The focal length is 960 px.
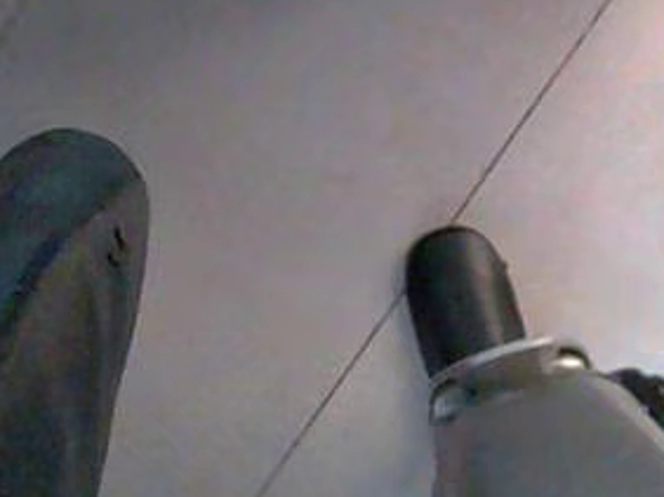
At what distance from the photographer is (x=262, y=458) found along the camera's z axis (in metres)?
0.673

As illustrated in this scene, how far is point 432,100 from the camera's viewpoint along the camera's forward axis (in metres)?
0.634

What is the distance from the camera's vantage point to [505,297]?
0.618 meters

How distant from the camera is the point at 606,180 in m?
0.628

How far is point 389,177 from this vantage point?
2.109ft

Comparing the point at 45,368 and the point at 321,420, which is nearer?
the point at 45,368

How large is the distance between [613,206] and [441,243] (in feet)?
0.383

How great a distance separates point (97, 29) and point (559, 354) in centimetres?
43.0

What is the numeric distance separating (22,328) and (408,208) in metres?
0.580

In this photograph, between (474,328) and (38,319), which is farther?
(474,328)

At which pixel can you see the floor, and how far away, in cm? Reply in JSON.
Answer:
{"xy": [304, 102], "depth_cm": 64.3}

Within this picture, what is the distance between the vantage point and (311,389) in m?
0.664

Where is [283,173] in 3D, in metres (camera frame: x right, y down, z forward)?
(-0.033, -0.052, 0.650)

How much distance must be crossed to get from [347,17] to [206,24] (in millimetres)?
97

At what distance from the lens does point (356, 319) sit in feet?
2.152

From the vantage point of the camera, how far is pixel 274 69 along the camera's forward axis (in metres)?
0.642

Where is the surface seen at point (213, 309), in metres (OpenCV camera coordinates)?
(-0.081, 0.040, 0.666)

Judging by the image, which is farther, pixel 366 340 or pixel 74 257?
pixel 366 340
